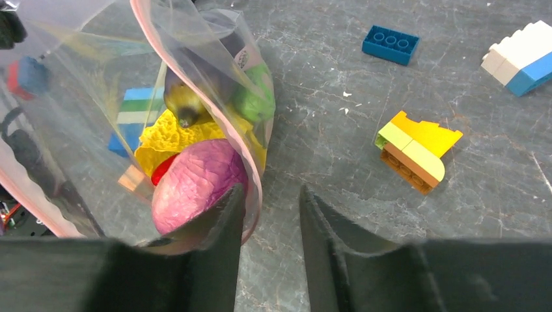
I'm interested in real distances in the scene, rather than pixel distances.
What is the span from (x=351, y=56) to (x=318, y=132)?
12.5cm

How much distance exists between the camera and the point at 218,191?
0.17 metres

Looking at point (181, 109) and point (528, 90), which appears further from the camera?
point (528, 90)

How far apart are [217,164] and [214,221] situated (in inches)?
3.40

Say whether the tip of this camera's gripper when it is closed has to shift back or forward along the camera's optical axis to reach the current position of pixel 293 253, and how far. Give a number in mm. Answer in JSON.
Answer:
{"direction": "forward", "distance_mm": 160}

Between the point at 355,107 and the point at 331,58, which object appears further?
the point at 331,58

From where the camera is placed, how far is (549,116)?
30.9 centimetres

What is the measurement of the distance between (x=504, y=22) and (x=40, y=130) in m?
0.70

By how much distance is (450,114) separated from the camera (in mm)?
332

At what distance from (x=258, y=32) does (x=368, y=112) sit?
21.8 centimetres

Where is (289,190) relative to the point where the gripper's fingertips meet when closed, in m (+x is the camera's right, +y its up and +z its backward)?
(0.019, -0.024, -0.187)

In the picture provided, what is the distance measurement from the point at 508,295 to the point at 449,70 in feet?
1.31

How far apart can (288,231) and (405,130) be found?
17.0 cm

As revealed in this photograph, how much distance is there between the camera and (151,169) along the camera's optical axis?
10.25 inches

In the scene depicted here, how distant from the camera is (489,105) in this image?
0.33m

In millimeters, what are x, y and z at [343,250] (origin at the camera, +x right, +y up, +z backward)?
(15, -21, -63)

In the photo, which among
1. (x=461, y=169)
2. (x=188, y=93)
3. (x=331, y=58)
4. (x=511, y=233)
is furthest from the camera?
(x=331, y=58)

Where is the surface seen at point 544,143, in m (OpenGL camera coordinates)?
(0.290, 0.014, -0.300)

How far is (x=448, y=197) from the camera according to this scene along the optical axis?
299 mm

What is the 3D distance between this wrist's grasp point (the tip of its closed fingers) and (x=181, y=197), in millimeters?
55

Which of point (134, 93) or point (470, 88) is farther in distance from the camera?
point (134, 93)

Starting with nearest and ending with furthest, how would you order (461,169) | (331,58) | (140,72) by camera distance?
(461,169) → (331,58) → (140,72)

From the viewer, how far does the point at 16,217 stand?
39.1cm

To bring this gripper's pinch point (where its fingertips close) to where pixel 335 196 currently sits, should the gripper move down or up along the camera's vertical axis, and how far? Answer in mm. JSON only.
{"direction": "down", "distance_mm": 29}

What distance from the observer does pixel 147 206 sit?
366 mm

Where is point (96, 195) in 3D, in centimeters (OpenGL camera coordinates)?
(-24.8, -5.4, -38.8)

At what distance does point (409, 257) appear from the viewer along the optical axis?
3.6cm
